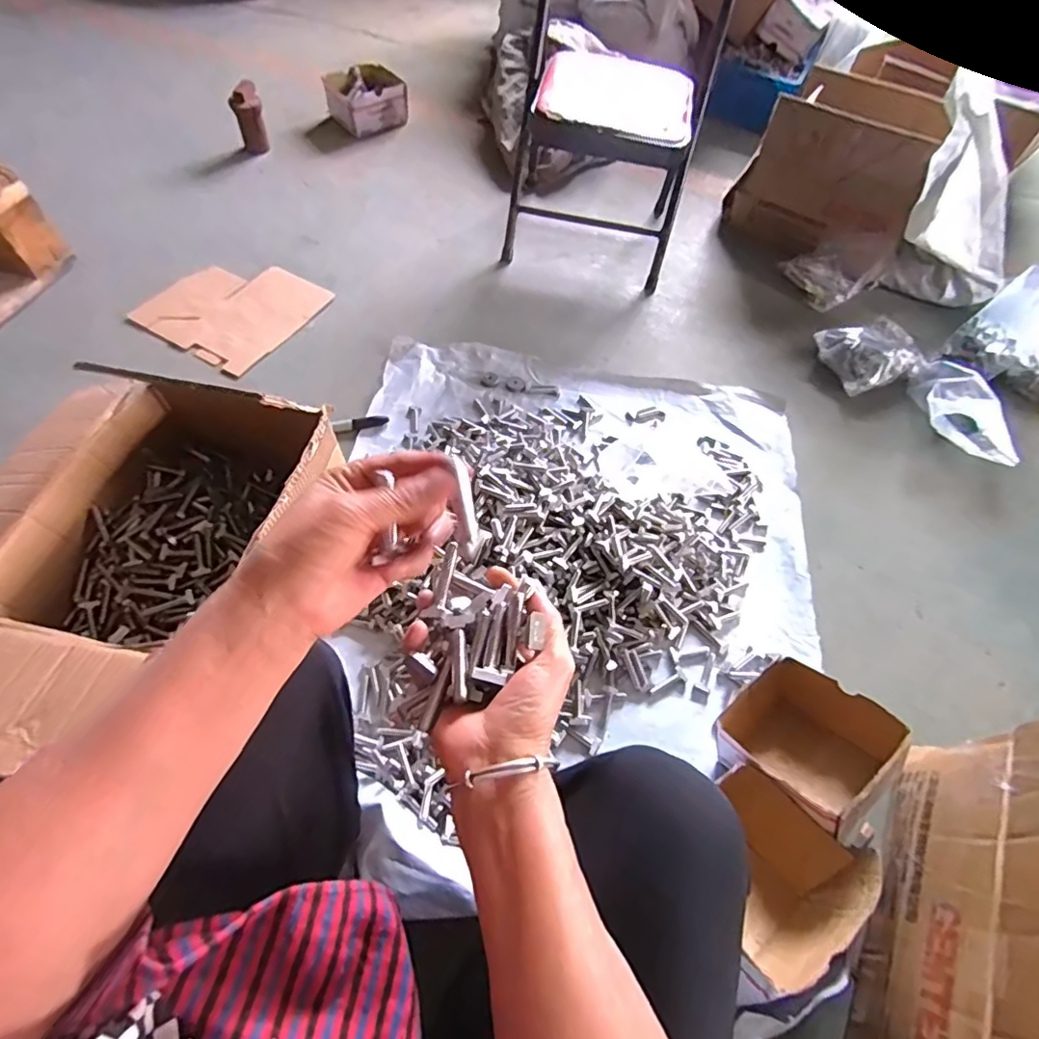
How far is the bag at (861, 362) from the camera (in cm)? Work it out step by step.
Opposite edges: (825, 367), (911, 337)
Real size ~ 16.8 cm
Size in the image = sqrt((911 - 825)**2 + (367 - 337)**2) = 91 px
Focal length ~ 560 px
Distance from the camera = focal length * real size / size in the image = 560 * 16.8 / 91 = 103.4 cm
